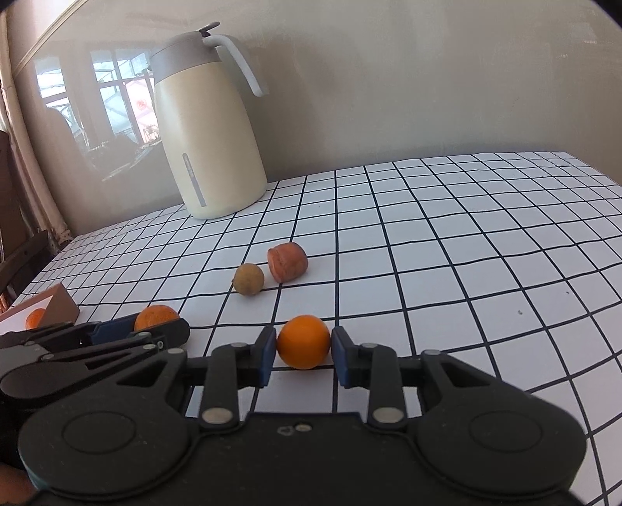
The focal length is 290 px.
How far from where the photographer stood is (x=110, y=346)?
12.1 centimetres

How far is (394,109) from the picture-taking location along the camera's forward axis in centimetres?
40.1

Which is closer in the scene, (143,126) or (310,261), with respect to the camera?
(310,261)

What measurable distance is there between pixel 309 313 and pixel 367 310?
0.041 meters

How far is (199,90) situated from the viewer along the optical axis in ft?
0.985

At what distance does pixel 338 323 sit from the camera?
19.1cm

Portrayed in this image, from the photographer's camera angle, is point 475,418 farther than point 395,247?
No

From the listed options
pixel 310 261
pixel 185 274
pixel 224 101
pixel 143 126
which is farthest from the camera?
pixel 143 126

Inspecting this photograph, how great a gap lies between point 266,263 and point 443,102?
1.268 feet

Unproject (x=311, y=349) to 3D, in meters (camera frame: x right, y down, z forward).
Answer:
(0.003, 0.040, 0.132)

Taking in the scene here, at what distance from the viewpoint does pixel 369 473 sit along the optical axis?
0.135 ft

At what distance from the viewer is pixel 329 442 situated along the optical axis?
50 mm

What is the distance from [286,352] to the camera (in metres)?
0.134

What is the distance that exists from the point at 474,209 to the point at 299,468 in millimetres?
301

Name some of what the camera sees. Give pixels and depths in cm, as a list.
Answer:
- smaller smooth orange [303,341]: 13.2 cm

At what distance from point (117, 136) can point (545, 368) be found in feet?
2.305

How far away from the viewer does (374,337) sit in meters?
0.174

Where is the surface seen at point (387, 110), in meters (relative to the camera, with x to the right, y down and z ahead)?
(0.131, -0.246, 0.405)
